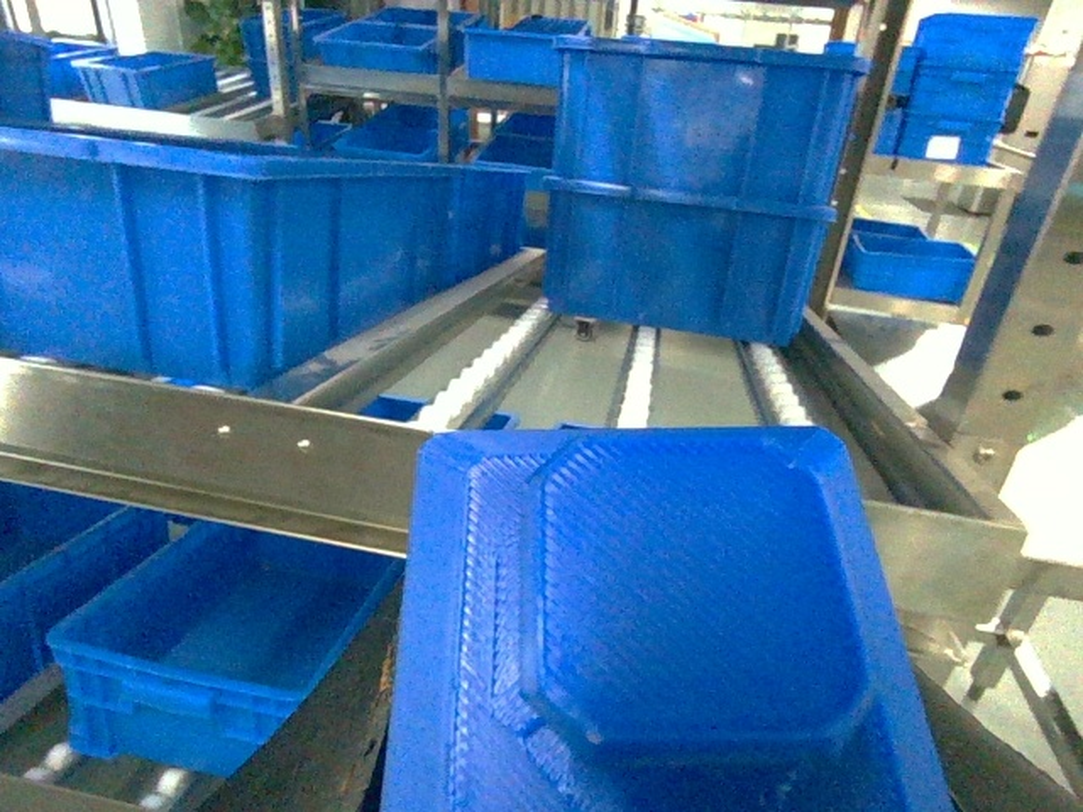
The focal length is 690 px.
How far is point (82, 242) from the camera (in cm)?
48.6
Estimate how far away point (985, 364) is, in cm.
47.7
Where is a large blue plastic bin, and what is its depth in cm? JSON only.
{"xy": [215, 263], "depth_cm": 47.5}
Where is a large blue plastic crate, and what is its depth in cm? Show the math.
Position in the image: (615, 587)
Edges: (401, 619), (894, 619)
Apparent span = 894 − 401 = 493 px
Real span ≈ 4.7 cm
Depth = focal length × real span ÷ apparent span = 690 × 4.7 ÷ 493 = 6.6 cm
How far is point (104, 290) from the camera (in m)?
0.498
